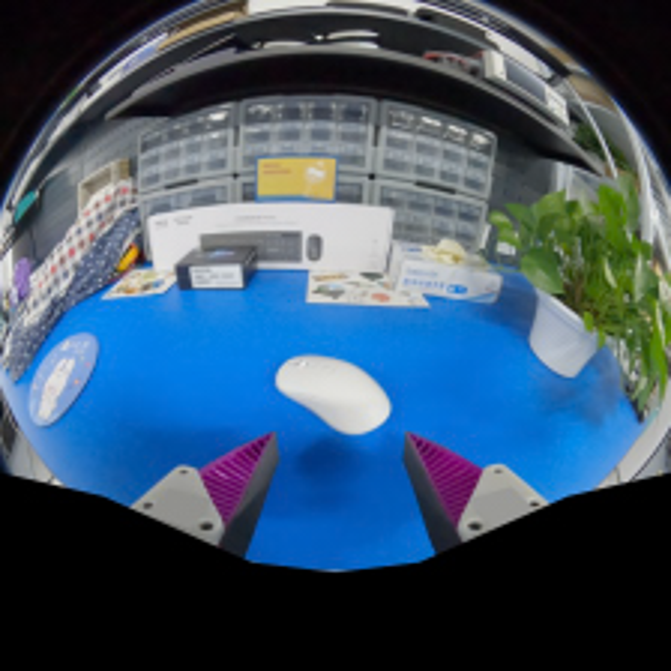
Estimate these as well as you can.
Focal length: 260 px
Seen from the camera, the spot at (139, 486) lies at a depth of 0.149 m.
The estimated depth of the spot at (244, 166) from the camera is 0.437 m.
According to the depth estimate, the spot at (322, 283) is 0.473 m from the camera.
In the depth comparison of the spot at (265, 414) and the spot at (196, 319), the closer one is the spot at (265, 414).
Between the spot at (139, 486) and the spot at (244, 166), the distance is 0.565 m.
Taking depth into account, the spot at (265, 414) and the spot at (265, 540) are 0.124 m apart.
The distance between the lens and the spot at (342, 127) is 0.396 m.
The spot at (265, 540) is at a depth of 0.142 m.
